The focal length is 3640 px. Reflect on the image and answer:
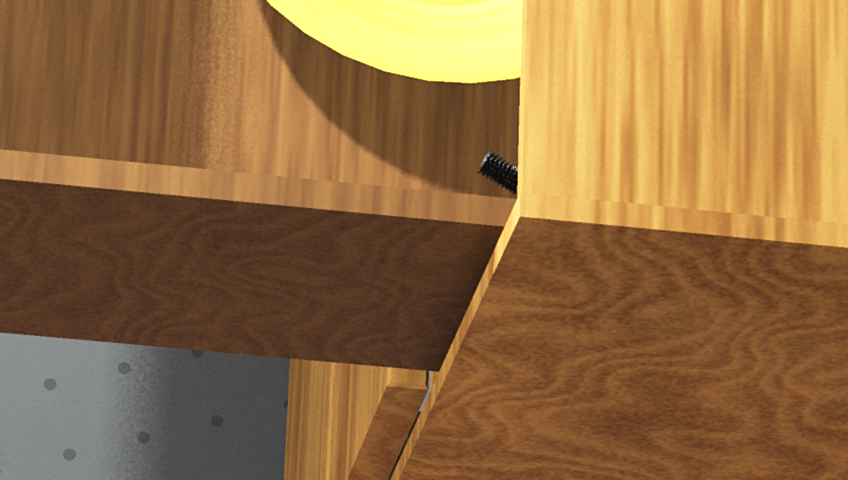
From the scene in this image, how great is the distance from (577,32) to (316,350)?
143mm

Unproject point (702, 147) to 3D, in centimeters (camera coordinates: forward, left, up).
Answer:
(90.9, -7.0, 2.3)

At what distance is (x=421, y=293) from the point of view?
97.0 centimetres

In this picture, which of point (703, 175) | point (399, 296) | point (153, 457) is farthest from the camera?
point (153, 457)

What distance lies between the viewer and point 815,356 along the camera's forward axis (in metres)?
0.971

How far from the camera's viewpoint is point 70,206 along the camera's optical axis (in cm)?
92.5

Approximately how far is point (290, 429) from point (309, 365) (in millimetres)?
51

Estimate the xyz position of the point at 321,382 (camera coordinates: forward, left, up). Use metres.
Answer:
(1.198, 0.034, -0.047)

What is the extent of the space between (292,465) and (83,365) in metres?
0.092

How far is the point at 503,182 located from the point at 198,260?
0.380 ft

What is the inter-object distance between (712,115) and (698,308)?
0.058 m

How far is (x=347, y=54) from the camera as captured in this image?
1032mm

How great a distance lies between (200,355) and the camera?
1.314 meters

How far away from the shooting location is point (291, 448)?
127.5cm

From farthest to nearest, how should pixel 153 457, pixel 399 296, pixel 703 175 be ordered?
pixel 153 457
pixel 399 296
pixel 703 175

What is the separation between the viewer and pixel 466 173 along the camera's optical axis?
1.045m

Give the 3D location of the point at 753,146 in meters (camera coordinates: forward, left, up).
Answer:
(0.911, -0.083, 0.023)

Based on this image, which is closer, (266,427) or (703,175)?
(703,175)

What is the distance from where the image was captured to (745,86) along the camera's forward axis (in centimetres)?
91.8

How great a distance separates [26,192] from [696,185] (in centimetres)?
16.9

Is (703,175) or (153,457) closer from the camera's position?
(703,175)

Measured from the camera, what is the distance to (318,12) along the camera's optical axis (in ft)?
3.409
